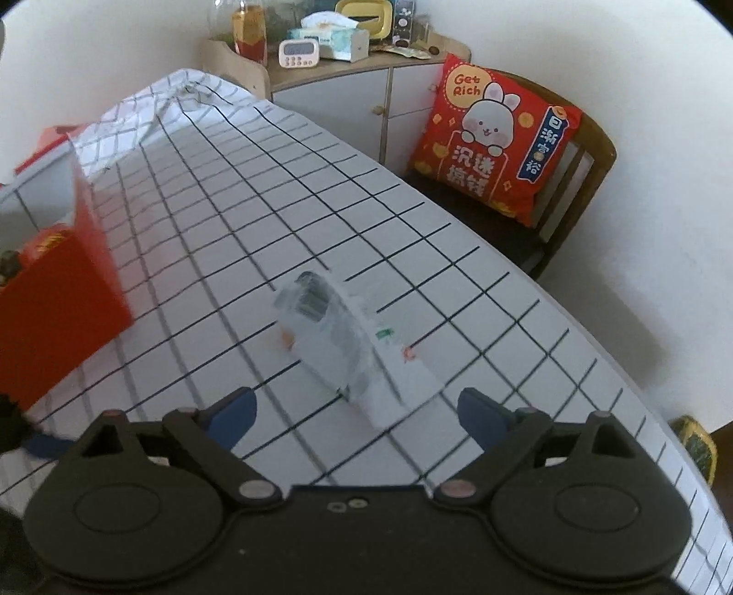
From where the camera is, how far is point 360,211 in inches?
13.10

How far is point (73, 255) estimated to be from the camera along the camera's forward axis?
0.170 metres

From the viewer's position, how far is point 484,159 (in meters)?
0.716

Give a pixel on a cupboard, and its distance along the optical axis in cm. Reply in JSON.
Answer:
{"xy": [348, 96], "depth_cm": 60.6}

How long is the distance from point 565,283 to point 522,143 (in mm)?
464

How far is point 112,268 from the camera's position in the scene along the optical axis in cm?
26.9

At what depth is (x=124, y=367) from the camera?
0.228 metres

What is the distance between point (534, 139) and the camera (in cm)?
62.7

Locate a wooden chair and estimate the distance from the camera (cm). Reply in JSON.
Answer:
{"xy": [577, 192], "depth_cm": 65.2}

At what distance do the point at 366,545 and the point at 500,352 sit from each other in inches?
9.24

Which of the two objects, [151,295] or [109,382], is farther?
[151,295]

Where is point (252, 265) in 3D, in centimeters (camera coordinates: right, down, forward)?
(-9.5, -4.1, 28.9)

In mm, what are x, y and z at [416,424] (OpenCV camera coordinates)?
(38, 76, 219)

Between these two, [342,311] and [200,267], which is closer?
[342,311]

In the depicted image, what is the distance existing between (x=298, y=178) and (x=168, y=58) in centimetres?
61.1

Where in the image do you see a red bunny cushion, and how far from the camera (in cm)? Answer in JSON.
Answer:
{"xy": [490, 142], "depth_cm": 68.4}

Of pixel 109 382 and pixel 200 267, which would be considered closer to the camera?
pixel 109 382

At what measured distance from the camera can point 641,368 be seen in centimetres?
76.7

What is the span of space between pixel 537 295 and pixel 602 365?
90 mm

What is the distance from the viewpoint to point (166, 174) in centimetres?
37.4
